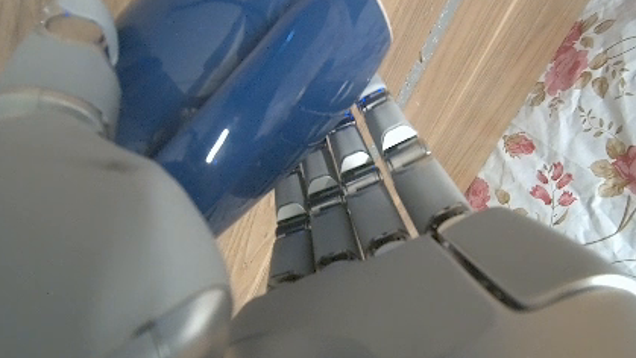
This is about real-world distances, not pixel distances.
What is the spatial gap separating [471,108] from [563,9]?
0.171m

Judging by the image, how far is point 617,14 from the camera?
42.6 centimetres

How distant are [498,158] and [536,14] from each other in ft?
0.604

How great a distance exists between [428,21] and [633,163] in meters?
0.294

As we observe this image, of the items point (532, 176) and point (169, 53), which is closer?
point (169, 53)

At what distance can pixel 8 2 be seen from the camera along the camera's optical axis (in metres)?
0.160

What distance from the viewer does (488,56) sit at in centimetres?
38.8

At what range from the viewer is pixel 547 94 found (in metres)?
0.469

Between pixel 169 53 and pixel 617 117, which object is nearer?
pixel 169 53

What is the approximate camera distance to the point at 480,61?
1.262ft

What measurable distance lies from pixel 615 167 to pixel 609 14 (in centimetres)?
18.8

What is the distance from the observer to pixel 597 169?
1.338ft

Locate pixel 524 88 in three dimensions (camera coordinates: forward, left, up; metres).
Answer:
(0.472, -0.290, 0.116)

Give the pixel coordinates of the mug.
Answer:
(251, 46)

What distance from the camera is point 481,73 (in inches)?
15.63

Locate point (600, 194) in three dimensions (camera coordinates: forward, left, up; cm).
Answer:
(40.3, -34.1, -1.8)

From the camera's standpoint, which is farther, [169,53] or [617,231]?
[617,231]

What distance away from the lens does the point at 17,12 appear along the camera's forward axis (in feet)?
0.535
